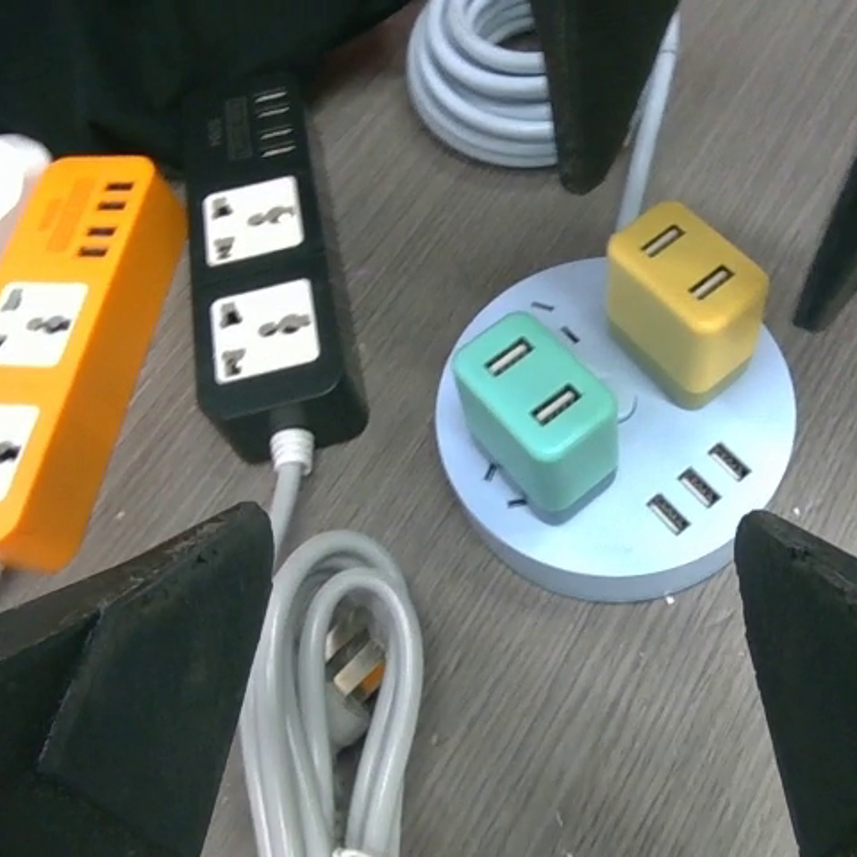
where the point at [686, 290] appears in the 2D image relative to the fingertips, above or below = Above.
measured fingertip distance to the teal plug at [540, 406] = 0.043 m.
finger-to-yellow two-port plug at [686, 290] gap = 0.083 m.
